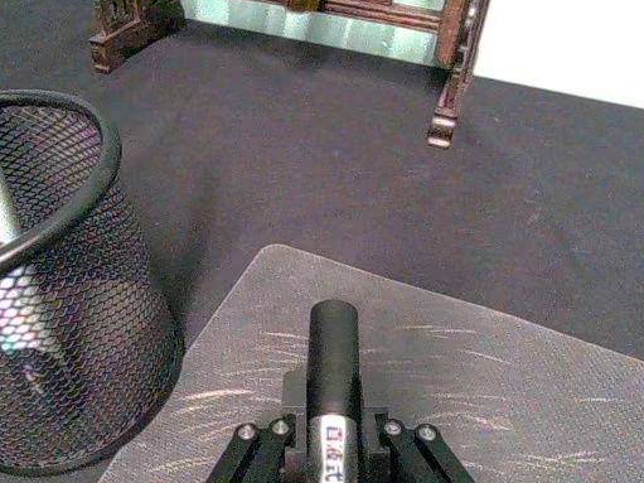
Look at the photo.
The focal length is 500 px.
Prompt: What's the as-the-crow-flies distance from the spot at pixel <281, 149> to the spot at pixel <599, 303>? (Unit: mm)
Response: Estimated: 183 mm.

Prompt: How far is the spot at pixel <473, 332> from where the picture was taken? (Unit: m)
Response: The camera is 0.207 m from the spot at pixel <473, 332>.

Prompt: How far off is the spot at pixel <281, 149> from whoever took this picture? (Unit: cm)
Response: Roughly 29.5 cm.

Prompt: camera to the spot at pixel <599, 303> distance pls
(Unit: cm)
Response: Looks like 22.0 cm.

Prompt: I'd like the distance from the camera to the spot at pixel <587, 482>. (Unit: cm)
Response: The spot at pixel <587, 482> sits about 16.8 cm away.

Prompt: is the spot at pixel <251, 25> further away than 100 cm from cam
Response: No.

